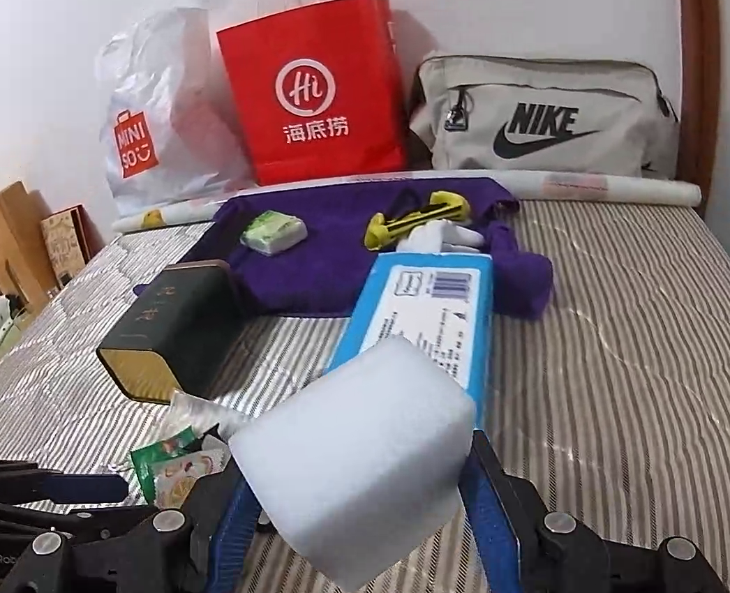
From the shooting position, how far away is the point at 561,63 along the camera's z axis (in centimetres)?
46.4

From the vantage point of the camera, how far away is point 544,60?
1.528ft

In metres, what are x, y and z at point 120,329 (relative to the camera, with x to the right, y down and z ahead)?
(-0.199, 0.024, 0.308)

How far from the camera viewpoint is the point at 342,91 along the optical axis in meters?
0.539

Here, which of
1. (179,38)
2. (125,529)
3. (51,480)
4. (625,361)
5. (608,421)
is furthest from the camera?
(179,38)

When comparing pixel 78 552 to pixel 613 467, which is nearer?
pixel 78 552

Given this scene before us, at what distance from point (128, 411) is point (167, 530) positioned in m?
0.305

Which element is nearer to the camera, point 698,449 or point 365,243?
point 698,449

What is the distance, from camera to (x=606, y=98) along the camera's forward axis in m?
0.451

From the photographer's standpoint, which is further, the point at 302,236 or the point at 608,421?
the point at 302,236

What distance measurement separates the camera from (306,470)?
8.2cm

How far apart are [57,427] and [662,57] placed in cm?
94.8

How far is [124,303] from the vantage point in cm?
47.7

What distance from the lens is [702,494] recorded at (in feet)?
0.596

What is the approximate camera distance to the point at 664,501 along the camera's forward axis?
0.188m

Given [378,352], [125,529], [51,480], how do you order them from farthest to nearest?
[51,480], [125,529], [378,352]

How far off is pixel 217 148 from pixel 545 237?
0.483 m

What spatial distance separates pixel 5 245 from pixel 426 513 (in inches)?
48.13

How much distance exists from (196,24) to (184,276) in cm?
44.7

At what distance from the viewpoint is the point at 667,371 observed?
0.862ft

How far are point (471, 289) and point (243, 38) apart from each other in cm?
49.1

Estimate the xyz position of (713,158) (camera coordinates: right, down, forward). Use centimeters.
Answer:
(57.5, -24.4, 51.2)

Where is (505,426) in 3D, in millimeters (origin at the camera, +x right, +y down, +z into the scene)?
(91, 82, 257)
